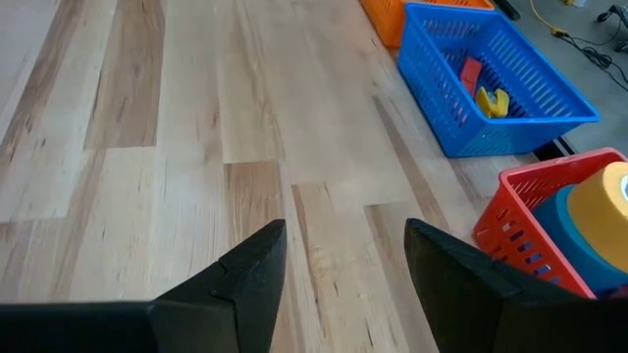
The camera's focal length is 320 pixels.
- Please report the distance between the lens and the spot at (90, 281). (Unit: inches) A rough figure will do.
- 6 in or so.
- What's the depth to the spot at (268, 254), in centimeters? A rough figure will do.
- Approximately 8 cm.
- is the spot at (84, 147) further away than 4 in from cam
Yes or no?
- Yes
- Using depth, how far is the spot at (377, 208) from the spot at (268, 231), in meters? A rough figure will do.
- The distance is about 0.14 m.
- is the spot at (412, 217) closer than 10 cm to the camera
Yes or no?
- No
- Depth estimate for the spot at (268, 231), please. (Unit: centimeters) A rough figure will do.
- It's roughly 9 cm from the lens.
